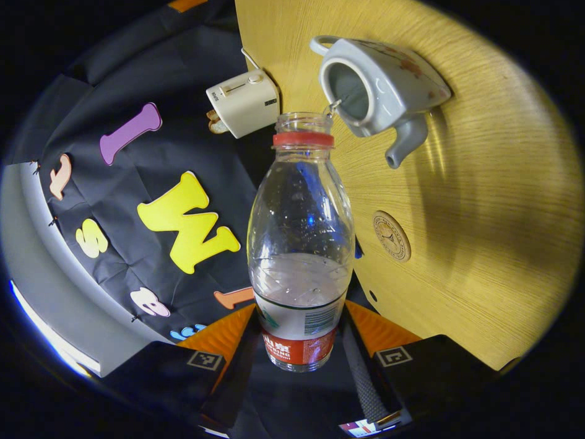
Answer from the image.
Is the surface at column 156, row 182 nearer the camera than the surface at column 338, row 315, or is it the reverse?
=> The surface at column 338, row 315.
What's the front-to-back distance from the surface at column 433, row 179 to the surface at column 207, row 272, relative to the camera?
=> Approx. 52.2 cm.
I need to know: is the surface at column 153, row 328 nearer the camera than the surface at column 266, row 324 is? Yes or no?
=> No.
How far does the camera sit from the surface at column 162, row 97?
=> Approx. 45.5 cm.
